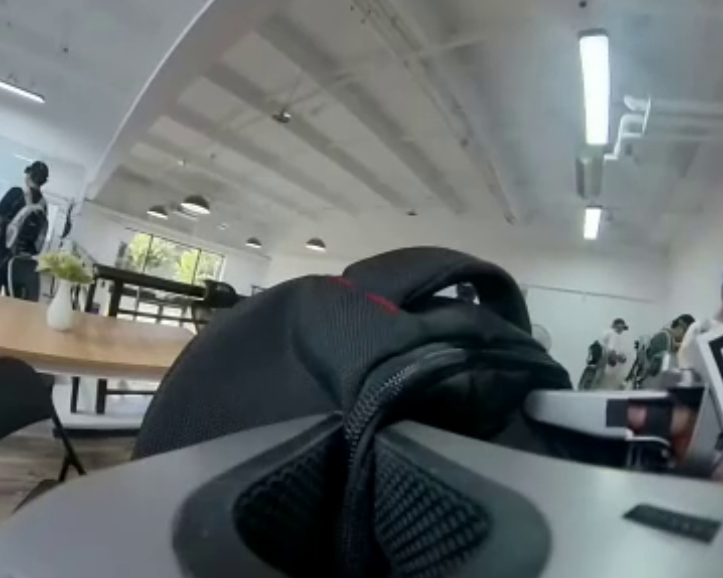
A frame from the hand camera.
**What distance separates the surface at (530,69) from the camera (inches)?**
88.6 in

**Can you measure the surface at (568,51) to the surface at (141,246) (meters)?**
8.555 m

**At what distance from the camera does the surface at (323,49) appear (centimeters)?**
272.3 cm

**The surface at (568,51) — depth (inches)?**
73.7 in

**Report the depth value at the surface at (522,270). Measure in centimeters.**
559.3 cm

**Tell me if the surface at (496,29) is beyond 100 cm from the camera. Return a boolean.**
true

